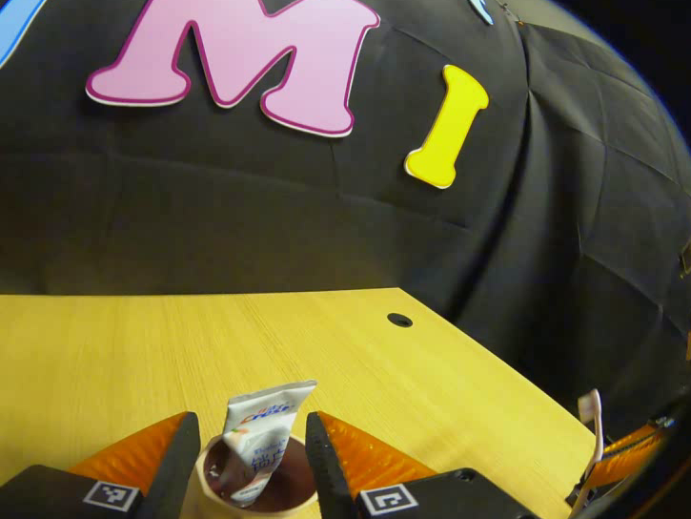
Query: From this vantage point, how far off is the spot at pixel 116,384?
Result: 22.2 centimeters
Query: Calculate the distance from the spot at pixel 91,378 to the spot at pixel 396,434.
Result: 34.9 centimeters
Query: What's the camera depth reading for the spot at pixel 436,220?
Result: 64.6 centimeters
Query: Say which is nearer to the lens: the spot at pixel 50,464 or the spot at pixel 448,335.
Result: The spot at pixel 50,464
